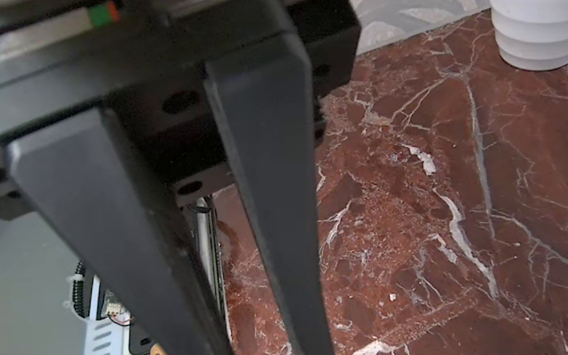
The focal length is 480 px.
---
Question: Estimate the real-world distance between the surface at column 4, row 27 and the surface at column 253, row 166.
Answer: 0.056 meters.

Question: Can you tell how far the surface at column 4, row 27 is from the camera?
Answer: 0.101 meters.

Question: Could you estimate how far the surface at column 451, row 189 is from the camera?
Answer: 0.472 meters.

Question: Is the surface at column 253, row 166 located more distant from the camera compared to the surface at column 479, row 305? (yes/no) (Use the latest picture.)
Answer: No.

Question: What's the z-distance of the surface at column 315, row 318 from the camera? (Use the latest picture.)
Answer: 0.097 meters.

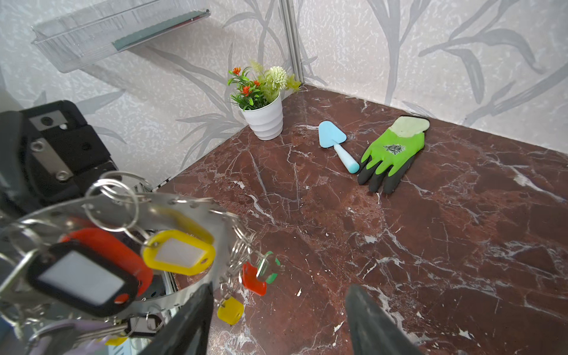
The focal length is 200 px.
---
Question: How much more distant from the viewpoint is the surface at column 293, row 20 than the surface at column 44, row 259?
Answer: 0.650 meters.

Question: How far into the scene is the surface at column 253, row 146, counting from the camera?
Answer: 0.651 meters.

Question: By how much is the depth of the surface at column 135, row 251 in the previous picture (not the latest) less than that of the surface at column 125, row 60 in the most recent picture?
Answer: 0.439 meters.

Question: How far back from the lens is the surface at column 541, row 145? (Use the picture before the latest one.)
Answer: 0.478 meters.

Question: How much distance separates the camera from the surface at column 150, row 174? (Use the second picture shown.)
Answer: 0.696 meters.

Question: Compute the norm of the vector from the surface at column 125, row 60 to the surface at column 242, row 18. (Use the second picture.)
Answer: 0.368 meters.

